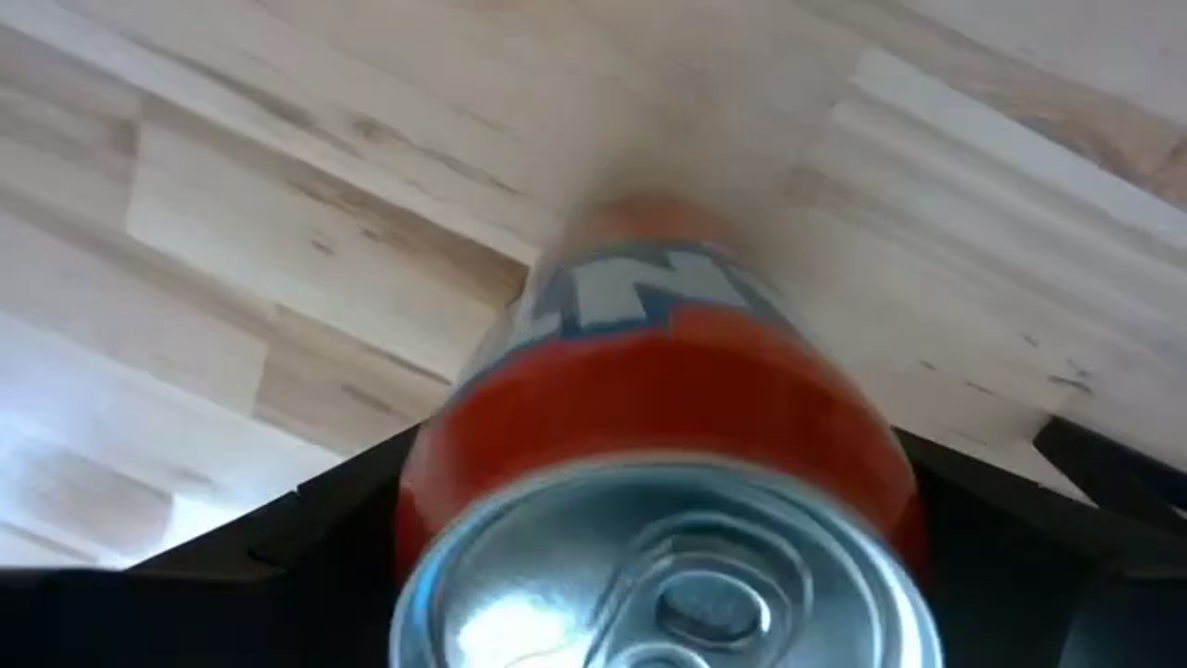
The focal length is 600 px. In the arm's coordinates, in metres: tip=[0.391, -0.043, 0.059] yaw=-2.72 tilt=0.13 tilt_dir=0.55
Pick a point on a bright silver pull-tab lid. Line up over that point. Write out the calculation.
Bright silver pull-tab lid: at (657, 565)
Going straight down, the gripper lands at: (652, 444)
Error right in the picture: about 0.002 m
Error up in the picture: about 0.009 m (as if seen from straight overhead; perspective puts the point's pixel below the landing spot)
Picture right, in the arm's axes = (cos(yaw), sin(yaw)) = (cos(-2.72), sin(-2.72)) = (-0.912, -0.409)
Picture up, in the arm's axes = (-sin(yaw), cos(yaw)) = (0.409, -0.912)
Move = error right * picture right + error up * picture up = 0.002 * (-0.912, -0.409) + 0.009 * (0.409, -0.912) = (0.002, -0.009) m
Goal = tip + move = (0.391, -0.043) + (0.002, -0.009) = (0.393, -0.052) m
Length of the move = sqrt(0.002^2 + (-0.009)^2) = 0.009 m
Lined up already (within 0.02 m)? 0.009 < 0.02, so yes
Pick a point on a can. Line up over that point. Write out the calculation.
Can: at (657, 511)
Going straight down, the gripper lands at: (652, 444)
Error right in the picture: about 0.002 m
Error up in the picture: about 0.017 m (as if seen from straight overhead; perspective puts the point's pixel below the landing spot)
Picture right, in the arm's axes = (cos(yaw), sin(yaw)) = (cos(-2.72), sin(-2.72)) = (-0.912, -0.409)
Picture up, in the arm's axes = (-sin(yaw), cos(yaw)) = (0.409, -0.912)
Move = error right * picture right + error up * picture up = 0.002 * (-0.912, -0.409) + 0.017 * (0.409, -0.912) = (0.005, -0.016) m
Goal = tip + move = (0.391, -0.043) + (0.005, -0.016) = (0.396, -0.059) m
Length of the move = sqrt(0.005^2 + (-0.016)^2) = 0.017 m
Lined up already (within 0.02 m)? 0.017 < 0.02, so yes
